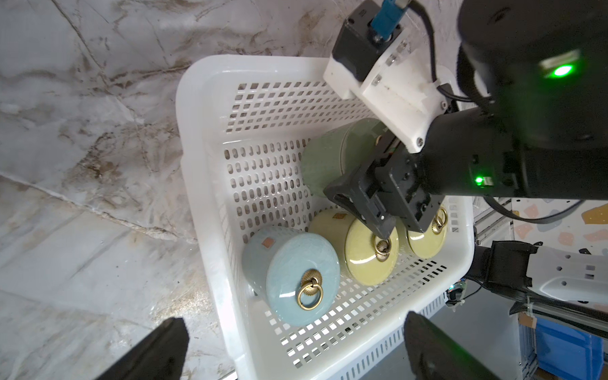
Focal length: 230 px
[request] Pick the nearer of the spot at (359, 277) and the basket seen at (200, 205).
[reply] Pretty sure it's the basket seen at (200, 205).
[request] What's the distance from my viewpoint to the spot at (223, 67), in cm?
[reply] The camera is 16.0 cm from the spot at (223, 67).
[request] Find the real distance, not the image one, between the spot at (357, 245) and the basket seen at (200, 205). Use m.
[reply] They're about 0.160 m apart.
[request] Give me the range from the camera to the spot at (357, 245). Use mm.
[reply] Its depth is about 239 mm.
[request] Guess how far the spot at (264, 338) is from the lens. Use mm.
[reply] It's 229 mm away.
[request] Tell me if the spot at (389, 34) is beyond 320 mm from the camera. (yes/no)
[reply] No
